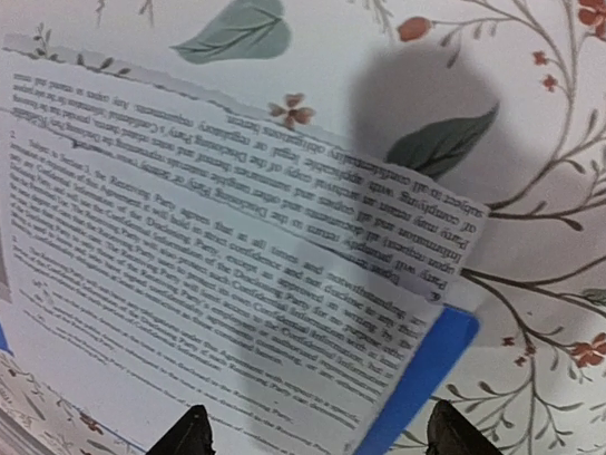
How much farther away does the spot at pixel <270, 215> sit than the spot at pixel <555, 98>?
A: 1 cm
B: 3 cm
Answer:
B
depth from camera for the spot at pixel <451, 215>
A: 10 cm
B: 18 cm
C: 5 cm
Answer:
A
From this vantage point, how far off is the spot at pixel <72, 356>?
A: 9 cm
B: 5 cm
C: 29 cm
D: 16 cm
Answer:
D
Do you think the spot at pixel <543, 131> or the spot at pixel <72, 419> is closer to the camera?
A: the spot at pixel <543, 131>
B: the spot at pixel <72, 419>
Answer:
A
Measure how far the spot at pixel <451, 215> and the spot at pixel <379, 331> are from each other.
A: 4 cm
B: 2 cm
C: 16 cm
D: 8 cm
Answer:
A
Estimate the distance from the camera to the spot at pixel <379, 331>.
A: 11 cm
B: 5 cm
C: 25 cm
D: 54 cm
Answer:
A
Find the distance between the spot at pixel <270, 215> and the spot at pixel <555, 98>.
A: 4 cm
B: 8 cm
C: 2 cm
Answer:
B
